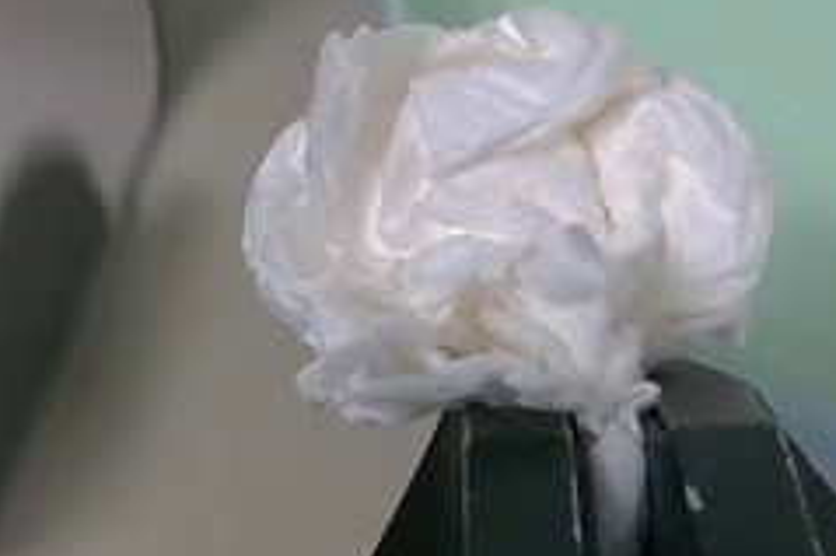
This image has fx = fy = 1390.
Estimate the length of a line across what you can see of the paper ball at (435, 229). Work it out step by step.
True span: about 3.3 cm
Edges: (275, 145), (680, 359)
Span in the image = sqrt((680 - 275)^2 + (359 - 145)^2) = 458 px
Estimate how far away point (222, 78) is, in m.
0.202
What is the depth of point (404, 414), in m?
0.088
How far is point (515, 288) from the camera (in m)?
0.083
